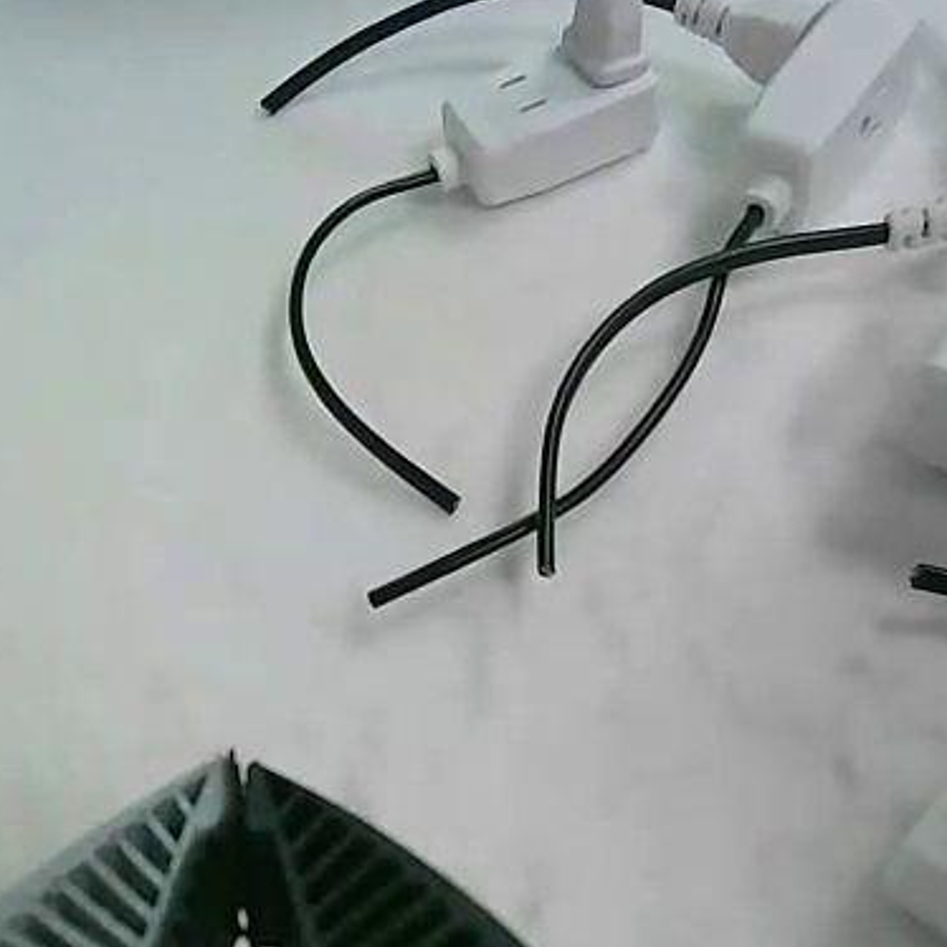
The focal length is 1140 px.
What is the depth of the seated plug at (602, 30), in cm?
27.8
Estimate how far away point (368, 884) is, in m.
0.11
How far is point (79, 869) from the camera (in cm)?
10.8
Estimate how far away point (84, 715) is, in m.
0.24
